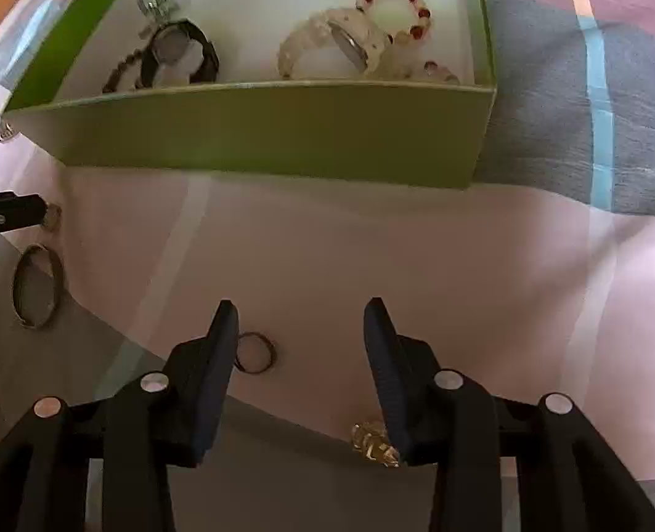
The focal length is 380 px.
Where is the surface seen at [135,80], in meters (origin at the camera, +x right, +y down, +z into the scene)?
(-0.145, -0.137, 0.235)

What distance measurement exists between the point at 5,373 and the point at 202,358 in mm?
239

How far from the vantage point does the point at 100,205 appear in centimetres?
21.1

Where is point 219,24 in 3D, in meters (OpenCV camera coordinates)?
(-0.080, -0.178, 0.233)

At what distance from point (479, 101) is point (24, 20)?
2.051 ft

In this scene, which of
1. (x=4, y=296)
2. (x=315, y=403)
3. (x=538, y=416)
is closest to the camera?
(x=538, y=416)

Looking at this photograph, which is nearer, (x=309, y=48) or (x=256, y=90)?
(x=256, y=90)

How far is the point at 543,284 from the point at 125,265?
0.217 meters

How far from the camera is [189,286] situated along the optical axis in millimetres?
185

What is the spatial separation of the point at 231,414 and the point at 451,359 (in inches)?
4.00

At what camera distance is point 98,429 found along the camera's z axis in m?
0.066

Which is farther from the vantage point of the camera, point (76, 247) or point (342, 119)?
point (76, 247)

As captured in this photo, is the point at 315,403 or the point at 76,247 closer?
the point at 315,403

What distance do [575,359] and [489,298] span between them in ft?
0.170

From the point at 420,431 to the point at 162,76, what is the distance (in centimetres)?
27.1

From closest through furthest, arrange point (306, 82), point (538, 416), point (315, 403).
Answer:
point (538, 416)
point (306, 82)
point (315, 403)

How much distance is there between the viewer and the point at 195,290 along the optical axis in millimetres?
184

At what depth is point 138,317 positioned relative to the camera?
0.187m

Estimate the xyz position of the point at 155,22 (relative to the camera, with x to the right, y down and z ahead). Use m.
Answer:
(-0.148, -0.206, 0.252)

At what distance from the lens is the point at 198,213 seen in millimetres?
195

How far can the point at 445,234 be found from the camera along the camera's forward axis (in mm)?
166

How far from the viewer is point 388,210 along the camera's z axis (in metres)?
0.175

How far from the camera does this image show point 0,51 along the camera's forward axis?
0.322 m
